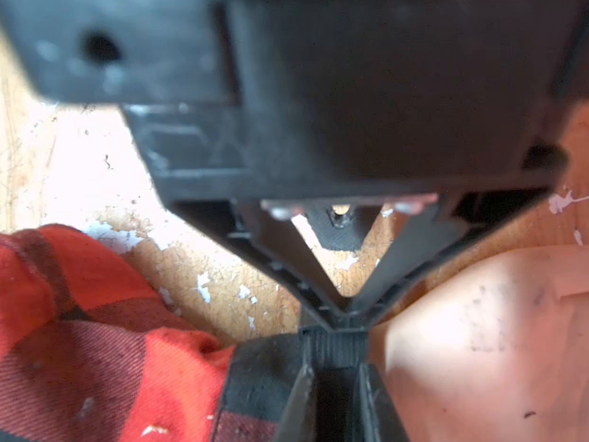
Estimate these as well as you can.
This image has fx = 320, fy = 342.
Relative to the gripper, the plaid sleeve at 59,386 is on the left.
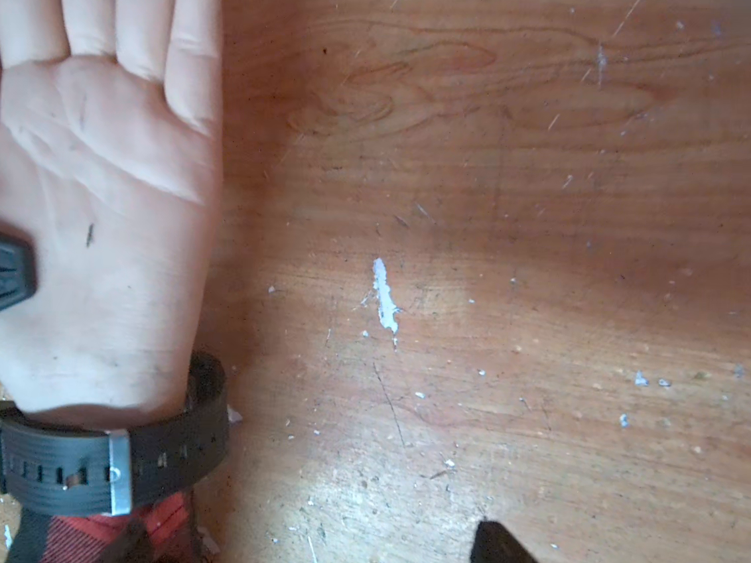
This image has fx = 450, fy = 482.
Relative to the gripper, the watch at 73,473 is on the left.
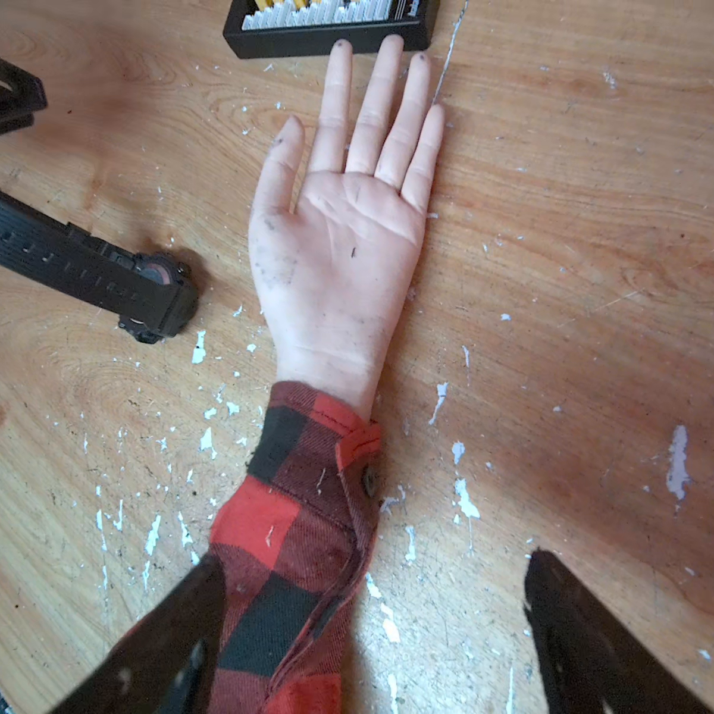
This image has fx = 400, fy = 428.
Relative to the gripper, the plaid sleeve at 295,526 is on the left.
